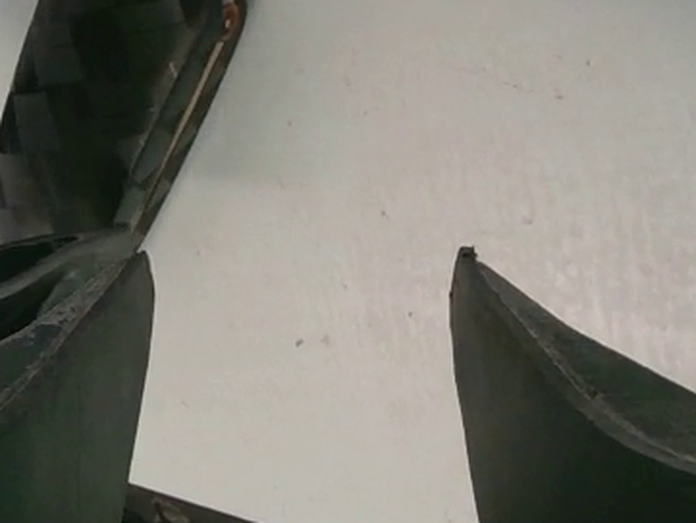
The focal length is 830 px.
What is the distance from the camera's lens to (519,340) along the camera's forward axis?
4.12 inches

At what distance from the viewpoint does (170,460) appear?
0.36m

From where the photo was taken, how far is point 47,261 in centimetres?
22.8

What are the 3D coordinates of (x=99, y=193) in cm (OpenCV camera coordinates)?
(-8.5, -2.3, 27.8)

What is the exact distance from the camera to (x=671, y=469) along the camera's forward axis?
0.210ft

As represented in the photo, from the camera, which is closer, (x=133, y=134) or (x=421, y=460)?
(x=133, y=134)

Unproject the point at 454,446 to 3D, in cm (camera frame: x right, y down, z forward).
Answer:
(3.4, 5.9, 27.6)

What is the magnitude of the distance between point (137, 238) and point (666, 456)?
24.7 cm

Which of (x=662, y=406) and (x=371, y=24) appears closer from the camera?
(x=662, y=406)

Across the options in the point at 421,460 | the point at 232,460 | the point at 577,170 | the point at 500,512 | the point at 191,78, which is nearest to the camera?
the point at 500,512

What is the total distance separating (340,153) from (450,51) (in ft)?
0.17

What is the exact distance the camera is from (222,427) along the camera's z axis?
33.7cm

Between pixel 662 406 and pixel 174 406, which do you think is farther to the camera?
pixel 174 406

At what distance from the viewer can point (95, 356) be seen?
10.6 cm

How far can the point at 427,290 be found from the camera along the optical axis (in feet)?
0.85

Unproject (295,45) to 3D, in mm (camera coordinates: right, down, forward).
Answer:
(-16, -67, 253)

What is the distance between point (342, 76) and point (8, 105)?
0.12 m

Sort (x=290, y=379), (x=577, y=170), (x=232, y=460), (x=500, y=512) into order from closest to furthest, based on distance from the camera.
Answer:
(x=500, y=512), (x=577, y=170), (x=290, y=379), (x=232, y=460)

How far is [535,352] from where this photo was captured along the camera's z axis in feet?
0.33

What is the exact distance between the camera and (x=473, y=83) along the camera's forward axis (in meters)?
0.23

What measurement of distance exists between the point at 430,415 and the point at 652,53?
0.13 metres

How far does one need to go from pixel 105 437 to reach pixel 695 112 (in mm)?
156

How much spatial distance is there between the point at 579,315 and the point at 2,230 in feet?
0.69
